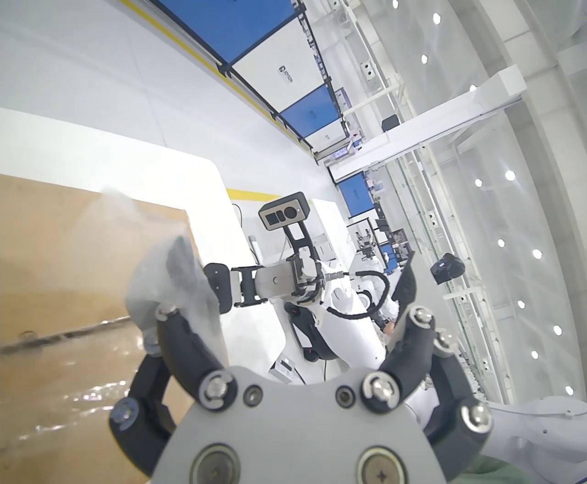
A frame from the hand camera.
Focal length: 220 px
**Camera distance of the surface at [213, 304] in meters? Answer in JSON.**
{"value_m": 0.11}

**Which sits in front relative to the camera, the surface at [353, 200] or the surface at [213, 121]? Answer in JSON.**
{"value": "surface at [213, 121]"}

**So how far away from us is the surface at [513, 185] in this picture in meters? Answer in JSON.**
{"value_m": 4.41}

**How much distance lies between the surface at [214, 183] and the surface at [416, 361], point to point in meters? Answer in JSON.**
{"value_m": 0.65}

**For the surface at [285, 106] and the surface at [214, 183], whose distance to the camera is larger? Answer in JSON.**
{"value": "surface at [285, 106]"}

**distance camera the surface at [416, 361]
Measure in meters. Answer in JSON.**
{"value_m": 0.06}

